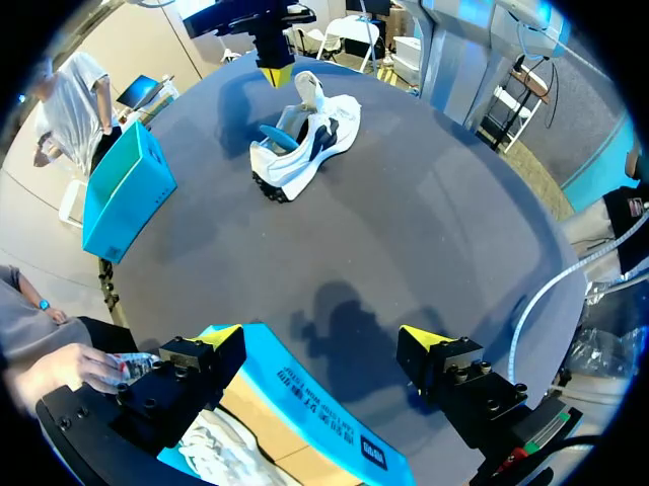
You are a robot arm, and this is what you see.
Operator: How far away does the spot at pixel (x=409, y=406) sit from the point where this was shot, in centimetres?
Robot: 25.5 centimetres
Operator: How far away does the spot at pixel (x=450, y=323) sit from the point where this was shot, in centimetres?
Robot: 28.8 centimetres
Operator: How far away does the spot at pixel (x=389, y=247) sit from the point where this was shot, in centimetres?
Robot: 33.7 centimetres
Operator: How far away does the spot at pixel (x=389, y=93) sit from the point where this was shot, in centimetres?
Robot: 45.8 centimetres
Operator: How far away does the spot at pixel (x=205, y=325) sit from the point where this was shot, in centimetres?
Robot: 33.2 centimetres
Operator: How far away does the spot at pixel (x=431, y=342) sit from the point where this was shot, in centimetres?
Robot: 7.8 centimetres
